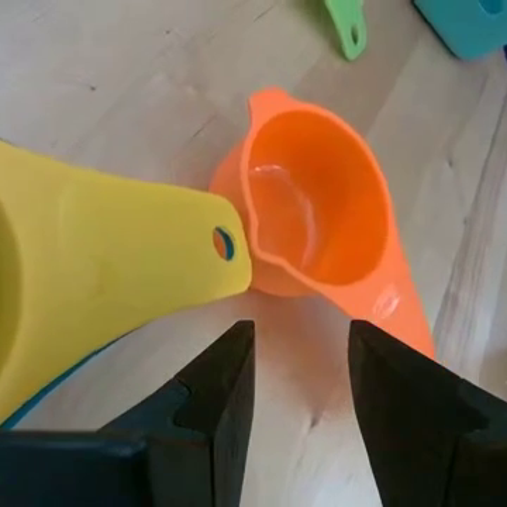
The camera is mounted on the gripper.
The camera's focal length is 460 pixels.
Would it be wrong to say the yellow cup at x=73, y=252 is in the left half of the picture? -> no
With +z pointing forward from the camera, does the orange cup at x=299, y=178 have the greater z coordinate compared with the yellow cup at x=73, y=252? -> yes
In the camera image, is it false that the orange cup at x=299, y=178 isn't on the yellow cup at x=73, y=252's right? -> yes
